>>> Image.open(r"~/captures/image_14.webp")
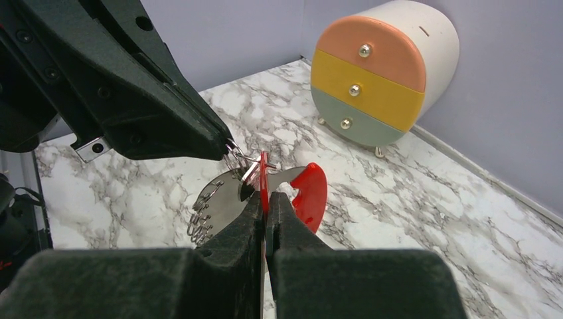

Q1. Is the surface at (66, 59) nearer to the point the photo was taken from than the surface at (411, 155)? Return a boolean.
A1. True

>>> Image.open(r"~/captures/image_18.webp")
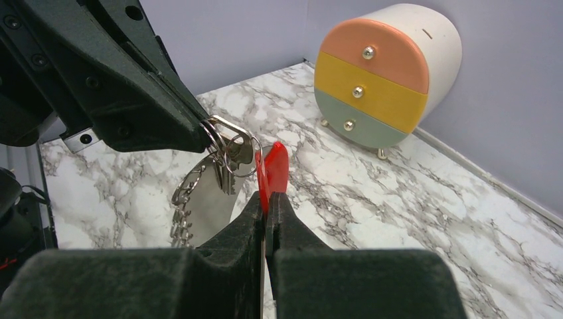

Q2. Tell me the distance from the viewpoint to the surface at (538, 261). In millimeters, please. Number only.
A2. 451

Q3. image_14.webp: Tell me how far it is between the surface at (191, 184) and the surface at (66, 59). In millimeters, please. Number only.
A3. 406

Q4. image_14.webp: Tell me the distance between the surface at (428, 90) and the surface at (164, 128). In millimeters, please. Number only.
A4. 453

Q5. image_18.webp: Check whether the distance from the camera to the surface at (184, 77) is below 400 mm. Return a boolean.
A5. False

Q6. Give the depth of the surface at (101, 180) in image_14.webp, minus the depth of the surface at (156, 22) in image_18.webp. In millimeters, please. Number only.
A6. -99

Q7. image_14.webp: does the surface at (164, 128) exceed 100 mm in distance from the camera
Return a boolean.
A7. True

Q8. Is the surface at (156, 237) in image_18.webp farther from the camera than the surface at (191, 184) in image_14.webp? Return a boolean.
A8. False

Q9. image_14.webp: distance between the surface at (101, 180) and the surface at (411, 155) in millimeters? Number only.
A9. 618

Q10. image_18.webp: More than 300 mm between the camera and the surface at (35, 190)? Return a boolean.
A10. True

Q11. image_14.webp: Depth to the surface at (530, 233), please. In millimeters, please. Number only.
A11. 483

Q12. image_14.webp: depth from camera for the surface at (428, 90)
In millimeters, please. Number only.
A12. 472

